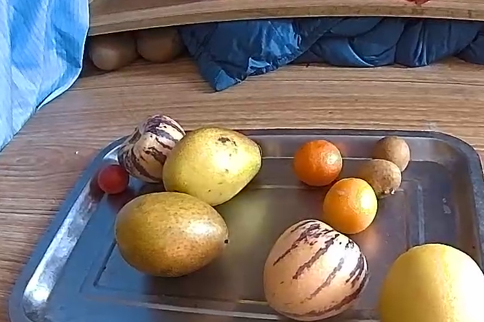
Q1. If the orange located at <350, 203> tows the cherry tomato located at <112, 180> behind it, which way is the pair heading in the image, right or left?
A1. Right

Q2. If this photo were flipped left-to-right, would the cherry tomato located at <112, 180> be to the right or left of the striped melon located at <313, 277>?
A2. Right

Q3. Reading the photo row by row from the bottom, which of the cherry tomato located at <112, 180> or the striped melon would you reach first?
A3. The striped melon

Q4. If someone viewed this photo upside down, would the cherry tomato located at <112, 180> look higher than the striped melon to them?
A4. No

